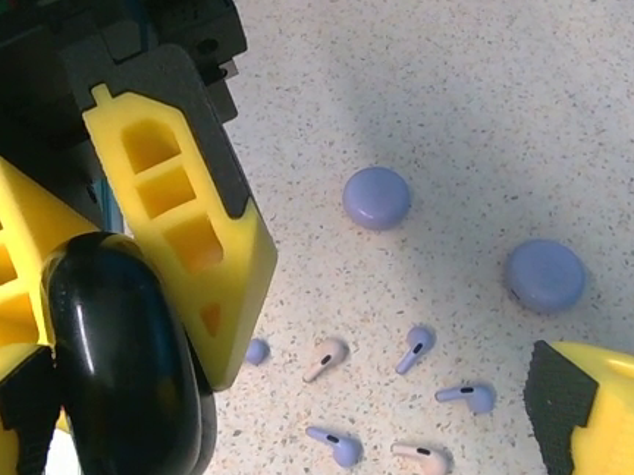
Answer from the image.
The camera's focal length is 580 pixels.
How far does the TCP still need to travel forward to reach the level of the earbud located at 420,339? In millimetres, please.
210 millimetres.
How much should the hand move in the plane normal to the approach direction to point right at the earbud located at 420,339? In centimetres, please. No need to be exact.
Right by 8 centimetres, then down by 19 centimetres.
